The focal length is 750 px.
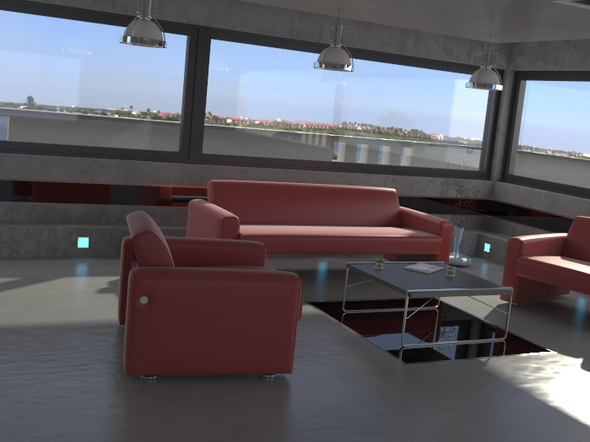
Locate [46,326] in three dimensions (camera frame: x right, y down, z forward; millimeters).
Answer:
(-1750, 741, 5353)

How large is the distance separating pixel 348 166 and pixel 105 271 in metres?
3.40

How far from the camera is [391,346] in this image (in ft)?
18.4

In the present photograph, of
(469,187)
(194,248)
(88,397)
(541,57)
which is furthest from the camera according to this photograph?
(469,187)

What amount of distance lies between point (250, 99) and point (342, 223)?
5.88ft

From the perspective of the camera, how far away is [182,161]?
8250 mm

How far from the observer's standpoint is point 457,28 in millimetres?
7462

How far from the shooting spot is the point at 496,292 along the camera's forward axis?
19.3 ft

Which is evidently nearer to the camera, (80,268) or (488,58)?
(80,268)

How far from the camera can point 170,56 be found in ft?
26.4

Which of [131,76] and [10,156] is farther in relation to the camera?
[131,76]

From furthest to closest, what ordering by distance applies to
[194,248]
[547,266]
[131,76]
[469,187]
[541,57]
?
[469,187], [541,57], [131,76], [547,266], [194,248]

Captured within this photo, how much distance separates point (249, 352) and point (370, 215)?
393 cm

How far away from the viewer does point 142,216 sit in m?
4.96

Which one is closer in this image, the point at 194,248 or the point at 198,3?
the point at 194,248

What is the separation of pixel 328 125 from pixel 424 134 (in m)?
1.41

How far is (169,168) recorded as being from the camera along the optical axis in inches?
320

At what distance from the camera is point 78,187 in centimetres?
776

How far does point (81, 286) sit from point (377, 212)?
3374 millimetres

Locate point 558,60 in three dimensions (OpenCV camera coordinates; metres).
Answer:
(3.22, -1.96, 9.02)

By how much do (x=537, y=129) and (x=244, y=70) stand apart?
391 centimetres

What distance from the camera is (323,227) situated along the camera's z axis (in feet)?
25.1

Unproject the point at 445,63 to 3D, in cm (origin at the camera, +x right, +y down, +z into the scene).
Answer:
(192, -201, 948)
